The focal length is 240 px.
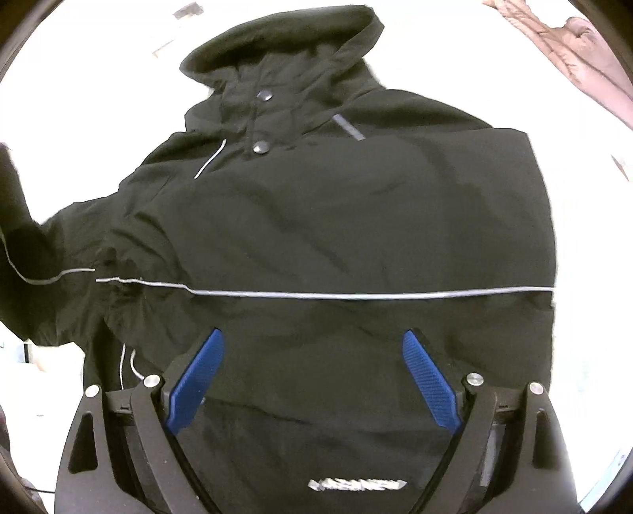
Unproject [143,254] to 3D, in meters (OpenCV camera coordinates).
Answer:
(-0.177, -0.011, 0.207)

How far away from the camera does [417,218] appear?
6.19 inches

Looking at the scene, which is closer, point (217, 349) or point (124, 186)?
point (217, 349)

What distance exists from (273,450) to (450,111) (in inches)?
12.81

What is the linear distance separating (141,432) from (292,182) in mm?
176

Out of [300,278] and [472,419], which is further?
[300,278]

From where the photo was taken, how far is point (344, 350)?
155 mm

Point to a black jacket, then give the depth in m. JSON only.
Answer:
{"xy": [348, 222], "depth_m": 0.168}

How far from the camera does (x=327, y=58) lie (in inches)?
7.99

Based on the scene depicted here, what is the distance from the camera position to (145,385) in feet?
0.21

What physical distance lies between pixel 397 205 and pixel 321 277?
74mm

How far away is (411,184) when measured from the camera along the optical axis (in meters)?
0.16

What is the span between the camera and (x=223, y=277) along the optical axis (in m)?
0.18

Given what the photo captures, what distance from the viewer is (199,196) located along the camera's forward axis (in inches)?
7.65

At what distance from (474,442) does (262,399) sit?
14.6cm

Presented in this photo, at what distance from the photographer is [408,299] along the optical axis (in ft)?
0.50

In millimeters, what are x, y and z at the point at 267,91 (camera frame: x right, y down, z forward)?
(-52, -188, 212)
